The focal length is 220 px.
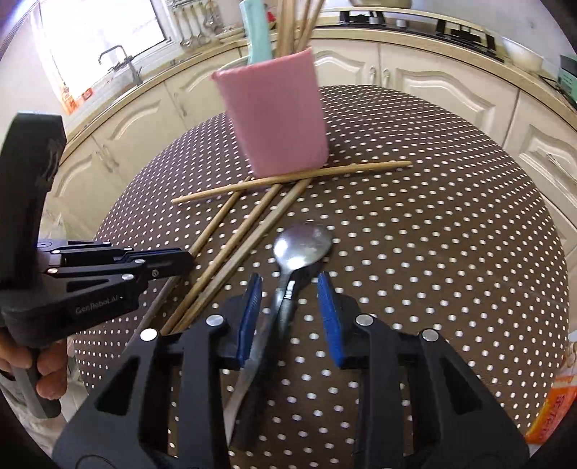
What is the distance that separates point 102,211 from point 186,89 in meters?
0.735

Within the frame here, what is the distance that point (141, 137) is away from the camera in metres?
0.819

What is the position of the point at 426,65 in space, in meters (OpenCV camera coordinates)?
(0.337, -0.388, 0.364)

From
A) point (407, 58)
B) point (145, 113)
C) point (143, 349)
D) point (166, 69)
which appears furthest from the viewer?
point (166, 69)

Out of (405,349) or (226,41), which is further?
(226,41)

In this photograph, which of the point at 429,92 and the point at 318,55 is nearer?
the point at 429,92

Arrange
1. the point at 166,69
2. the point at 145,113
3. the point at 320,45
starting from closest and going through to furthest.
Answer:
1. the point at 320,45
2. the point at 145,113
3. the point at 166,69

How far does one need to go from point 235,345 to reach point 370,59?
2.323ft

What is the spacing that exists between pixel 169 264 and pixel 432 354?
17.1 cm

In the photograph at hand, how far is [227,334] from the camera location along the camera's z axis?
70 millimetres

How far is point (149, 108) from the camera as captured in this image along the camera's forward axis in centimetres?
77.1

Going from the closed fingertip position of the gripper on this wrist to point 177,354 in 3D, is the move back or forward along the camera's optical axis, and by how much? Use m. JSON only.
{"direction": "back", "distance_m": 0.073}

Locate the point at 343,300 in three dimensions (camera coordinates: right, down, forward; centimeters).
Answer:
(2.2, 3.3, 8.7)

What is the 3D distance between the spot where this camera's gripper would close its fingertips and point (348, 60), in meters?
0.708

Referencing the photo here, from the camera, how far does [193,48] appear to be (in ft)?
3.459

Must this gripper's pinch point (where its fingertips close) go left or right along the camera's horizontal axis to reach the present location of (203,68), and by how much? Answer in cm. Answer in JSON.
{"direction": "left", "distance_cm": 42.4}

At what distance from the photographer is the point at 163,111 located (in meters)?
0.828

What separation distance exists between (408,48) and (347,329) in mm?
623

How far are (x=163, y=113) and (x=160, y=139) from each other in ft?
0.433

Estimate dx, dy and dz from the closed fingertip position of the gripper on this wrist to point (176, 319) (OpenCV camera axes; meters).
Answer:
(-0.083, 0.033, 0.006)

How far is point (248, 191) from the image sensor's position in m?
0.203

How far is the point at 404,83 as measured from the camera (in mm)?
460

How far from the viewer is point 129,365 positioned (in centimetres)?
4.5

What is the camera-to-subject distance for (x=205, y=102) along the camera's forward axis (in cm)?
95.5

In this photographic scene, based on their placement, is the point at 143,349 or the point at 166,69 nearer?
the point at 143,349

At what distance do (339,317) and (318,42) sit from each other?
805 mm

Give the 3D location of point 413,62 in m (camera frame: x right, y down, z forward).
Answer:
(0.314, -0.406, 0.388)
